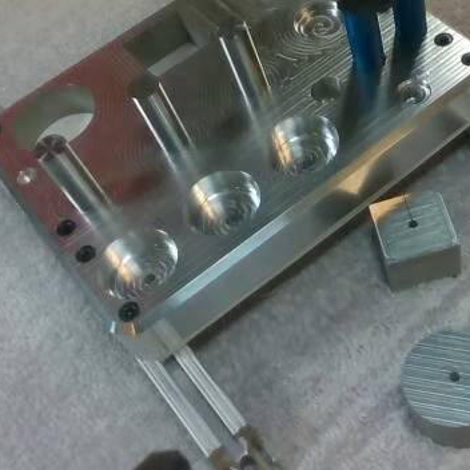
The small grey block is roughly 42 mm across.
The blue cylinder sits 438 mm from the camera.
From the lens, the metal fixture is about 465 mm away.
The round grey disc lies at roughly 377 mm from the camera.
